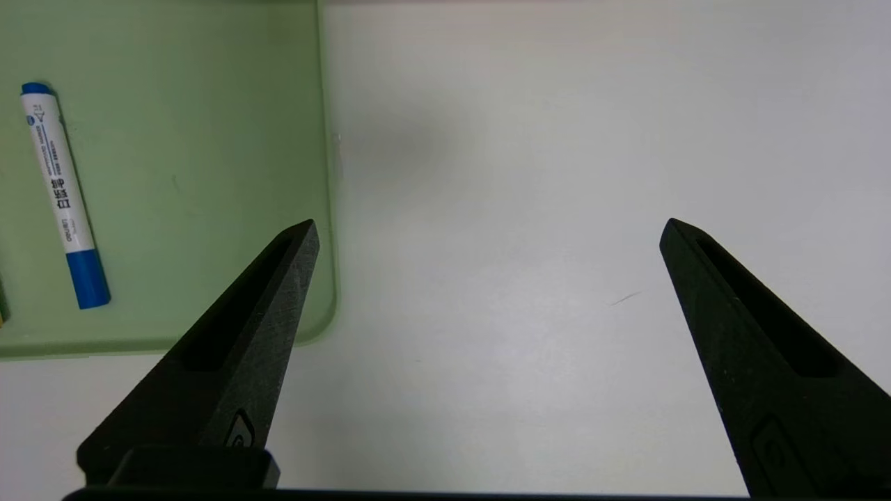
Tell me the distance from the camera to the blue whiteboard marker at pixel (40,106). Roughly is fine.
28 cm
